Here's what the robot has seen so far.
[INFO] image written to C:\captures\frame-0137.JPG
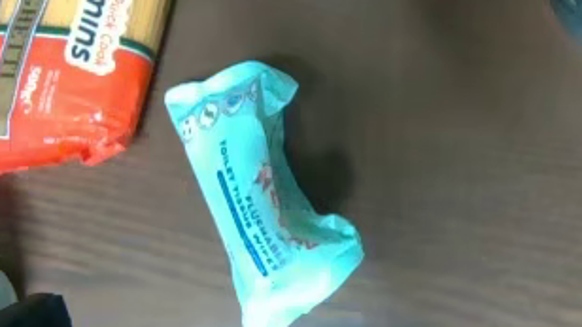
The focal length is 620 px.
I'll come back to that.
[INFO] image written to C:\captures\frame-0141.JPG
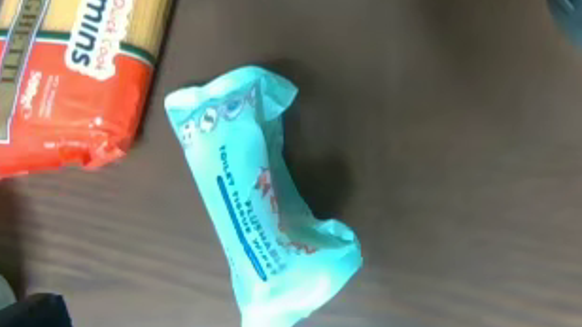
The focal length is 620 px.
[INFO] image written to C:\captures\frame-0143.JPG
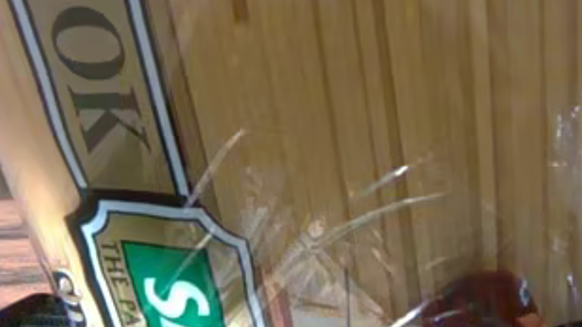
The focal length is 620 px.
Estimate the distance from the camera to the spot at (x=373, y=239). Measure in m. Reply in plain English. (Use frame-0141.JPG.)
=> 0.306 metres.
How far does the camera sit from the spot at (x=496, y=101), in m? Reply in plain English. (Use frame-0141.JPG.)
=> It's about 0.311 metres away.
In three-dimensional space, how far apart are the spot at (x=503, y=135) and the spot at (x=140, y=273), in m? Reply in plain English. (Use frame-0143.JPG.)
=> That's roughly 0.050 metres.
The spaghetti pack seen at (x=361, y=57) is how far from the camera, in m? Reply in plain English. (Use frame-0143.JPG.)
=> I'd say 0.068 metres.
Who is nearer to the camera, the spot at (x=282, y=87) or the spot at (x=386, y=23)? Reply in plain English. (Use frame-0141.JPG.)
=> the spot at (x=282, y=87)
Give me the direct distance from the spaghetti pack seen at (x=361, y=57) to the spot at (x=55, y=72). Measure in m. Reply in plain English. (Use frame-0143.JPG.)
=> My estimate is 0.036 metres.
